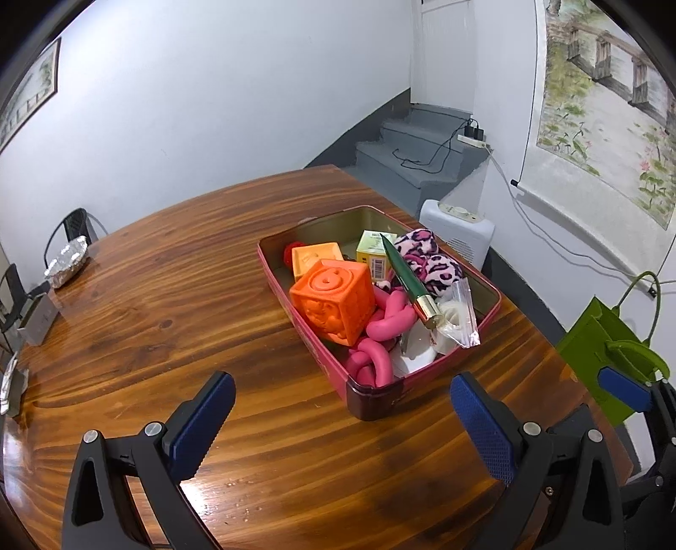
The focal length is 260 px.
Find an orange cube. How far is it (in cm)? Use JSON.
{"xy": [334, 303], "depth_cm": 20.4}
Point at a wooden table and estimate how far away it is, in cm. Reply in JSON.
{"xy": [148, 296], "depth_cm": 34.0}
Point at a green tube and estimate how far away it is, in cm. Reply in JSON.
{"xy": [406, 275], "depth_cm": 23.1}
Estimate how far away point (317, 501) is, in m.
0.156
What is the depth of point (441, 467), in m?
0.170
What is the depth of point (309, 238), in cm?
35.2
